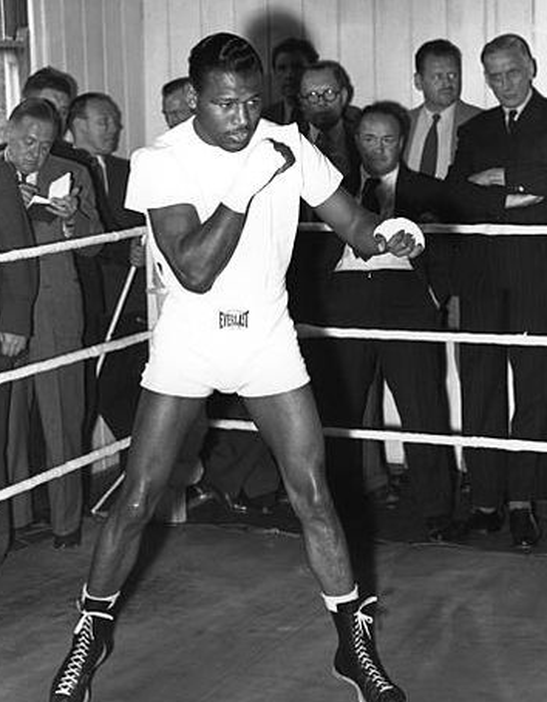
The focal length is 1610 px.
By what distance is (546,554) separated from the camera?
488cm

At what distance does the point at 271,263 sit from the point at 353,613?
2.80ft

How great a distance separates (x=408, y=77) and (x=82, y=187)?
1643 mm

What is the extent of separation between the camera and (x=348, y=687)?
12.6 ft

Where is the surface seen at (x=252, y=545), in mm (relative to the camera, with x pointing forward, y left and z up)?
(5036, 65, -608)

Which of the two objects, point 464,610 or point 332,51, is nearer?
point 464,610

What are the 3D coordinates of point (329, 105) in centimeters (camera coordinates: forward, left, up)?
(572, -20, 87)

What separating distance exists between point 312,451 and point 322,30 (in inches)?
125

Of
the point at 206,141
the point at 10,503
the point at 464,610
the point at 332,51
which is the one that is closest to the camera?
the point at 206,141

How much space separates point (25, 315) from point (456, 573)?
4.95ft

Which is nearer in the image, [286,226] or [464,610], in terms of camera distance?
[286,226]

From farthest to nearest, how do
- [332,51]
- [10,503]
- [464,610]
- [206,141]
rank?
[332,51], [10,503], [464,610], [206,141]

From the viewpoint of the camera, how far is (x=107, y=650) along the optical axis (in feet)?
13.0

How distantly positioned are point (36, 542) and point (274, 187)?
2.05 m

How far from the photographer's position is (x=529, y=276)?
17.8 ft

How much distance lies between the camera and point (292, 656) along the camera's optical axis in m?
4.07

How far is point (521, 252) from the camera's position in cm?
542

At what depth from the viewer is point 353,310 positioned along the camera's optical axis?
5.43 metres

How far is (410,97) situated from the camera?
637 centimetres

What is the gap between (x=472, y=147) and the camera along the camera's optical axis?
547 cm

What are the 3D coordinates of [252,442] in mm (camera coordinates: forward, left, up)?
(5709, 74, -323)

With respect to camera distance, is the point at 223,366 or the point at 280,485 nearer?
the point at 223,366

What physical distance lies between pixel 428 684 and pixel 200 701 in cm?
55
